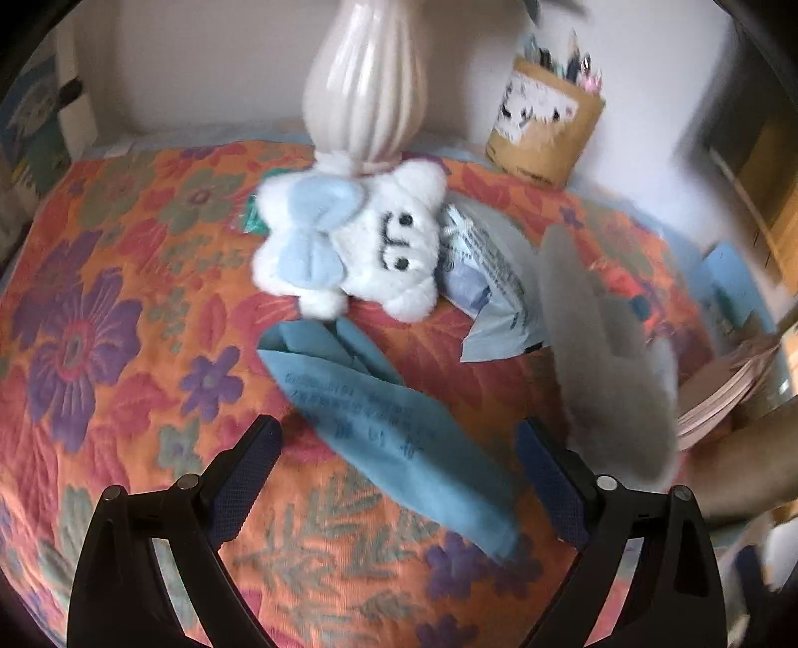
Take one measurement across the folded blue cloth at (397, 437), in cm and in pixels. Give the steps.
Actual span ≈ 4.0 cm
Edges: (363, 475), (433, 398)
Span in pixels = √((433 − 363)² + (475 − 398)²) = 104 px
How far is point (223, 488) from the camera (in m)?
0.066
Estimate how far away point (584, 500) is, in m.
0.060
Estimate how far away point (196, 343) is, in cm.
12.6
